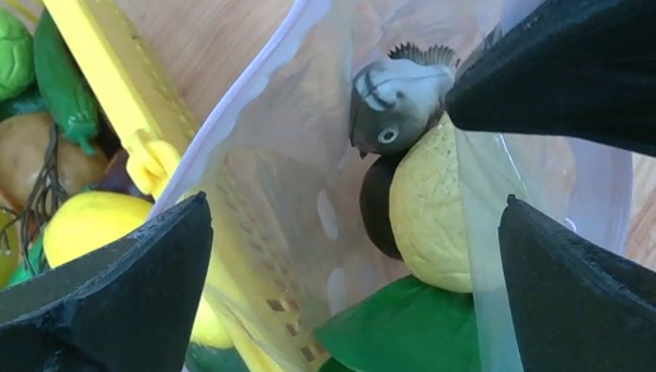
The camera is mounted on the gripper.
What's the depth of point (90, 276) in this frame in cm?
9.3 centimetres
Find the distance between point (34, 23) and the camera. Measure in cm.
45.1 centimetres
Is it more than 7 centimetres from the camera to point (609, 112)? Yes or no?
yes
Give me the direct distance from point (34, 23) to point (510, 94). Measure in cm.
45.1 centimetres
